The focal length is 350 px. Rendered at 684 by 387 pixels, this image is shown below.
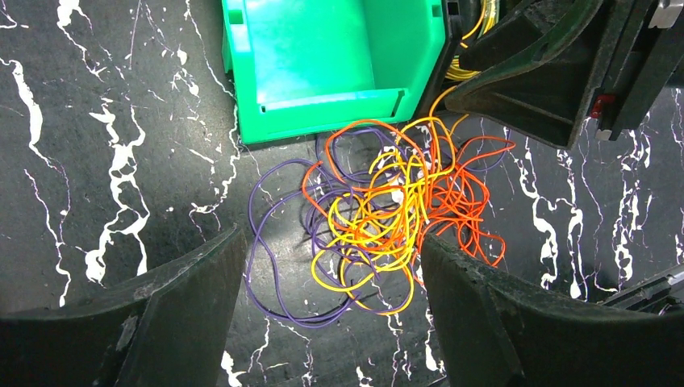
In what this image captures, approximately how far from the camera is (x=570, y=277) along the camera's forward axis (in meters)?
0.355

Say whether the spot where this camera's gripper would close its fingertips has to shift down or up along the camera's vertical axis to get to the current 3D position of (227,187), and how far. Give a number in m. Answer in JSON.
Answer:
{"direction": "up", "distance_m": 0.024}

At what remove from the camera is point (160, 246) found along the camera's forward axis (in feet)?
0.764

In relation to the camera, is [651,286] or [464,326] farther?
[651,286]

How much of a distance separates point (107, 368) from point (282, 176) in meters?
0.199

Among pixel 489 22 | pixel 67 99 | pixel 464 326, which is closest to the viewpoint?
pixel 464 326

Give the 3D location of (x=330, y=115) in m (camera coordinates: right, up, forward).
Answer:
(-0.004, 0.052, 0.223)

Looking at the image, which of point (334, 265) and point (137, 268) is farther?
point (334, 265)

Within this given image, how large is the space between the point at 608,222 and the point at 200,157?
408 millimetres

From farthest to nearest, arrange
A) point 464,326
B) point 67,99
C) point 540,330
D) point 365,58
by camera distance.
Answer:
1. point 365,58
2. point 67,99
3. point 464,326
4. point 540,330

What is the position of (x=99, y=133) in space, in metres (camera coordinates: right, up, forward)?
(-0.149, 0.040, 0.218)

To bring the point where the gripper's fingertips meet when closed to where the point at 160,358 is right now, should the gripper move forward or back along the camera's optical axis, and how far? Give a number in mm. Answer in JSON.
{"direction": "back", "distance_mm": 70}

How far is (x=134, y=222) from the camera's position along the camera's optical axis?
0.745ft

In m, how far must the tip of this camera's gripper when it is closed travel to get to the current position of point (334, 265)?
0.129

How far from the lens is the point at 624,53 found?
0.441 feet

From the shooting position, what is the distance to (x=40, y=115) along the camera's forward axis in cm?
20.7

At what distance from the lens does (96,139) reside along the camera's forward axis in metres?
0.217

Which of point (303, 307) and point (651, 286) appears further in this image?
point (651, 286)

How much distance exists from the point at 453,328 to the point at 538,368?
4.5 cm

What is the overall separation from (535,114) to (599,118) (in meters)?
0.030

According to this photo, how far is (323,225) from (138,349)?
0.199 m

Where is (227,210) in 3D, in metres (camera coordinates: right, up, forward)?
(-0.076, -0.009, 0.245)

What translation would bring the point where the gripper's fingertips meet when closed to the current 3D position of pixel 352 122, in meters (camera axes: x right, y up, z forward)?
(0.014, 0.067, 0.083)

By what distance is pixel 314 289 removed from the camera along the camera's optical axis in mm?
269

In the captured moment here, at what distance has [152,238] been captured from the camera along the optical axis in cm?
23.1

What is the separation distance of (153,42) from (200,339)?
0.202 m

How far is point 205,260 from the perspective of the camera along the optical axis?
0.355ft
